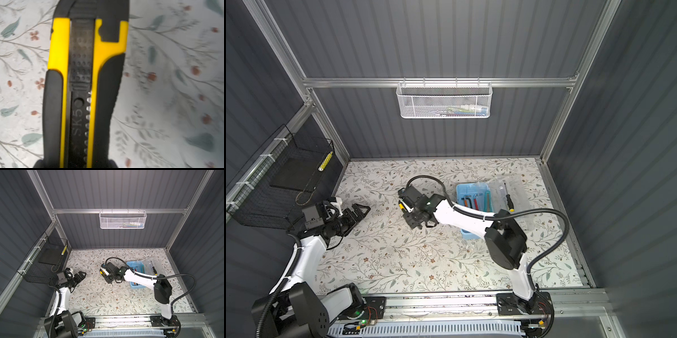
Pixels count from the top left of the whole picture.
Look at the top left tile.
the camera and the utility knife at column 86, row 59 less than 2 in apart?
No
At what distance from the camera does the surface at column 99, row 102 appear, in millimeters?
Somewhere near 80 mm.
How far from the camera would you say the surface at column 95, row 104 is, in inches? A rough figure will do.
3 in, roughly.
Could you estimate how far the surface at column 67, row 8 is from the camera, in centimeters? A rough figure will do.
The surface at column 67, row 8 sits about 7 cm away.
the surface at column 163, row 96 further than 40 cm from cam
No
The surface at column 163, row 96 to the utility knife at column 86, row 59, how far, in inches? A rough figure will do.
Around 7 in, point to point.
